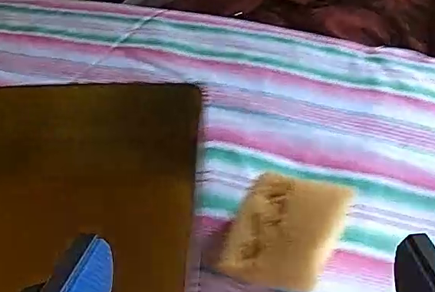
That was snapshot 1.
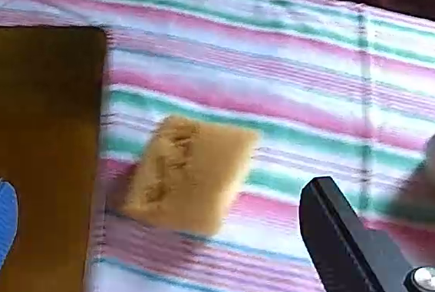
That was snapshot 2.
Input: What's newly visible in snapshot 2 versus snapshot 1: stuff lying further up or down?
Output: down
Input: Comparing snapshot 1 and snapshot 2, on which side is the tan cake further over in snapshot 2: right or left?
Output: left
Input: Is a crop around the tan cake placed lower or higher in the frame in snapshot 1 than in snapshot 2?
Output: lower
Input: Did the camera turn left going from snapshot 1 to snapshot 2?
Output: no
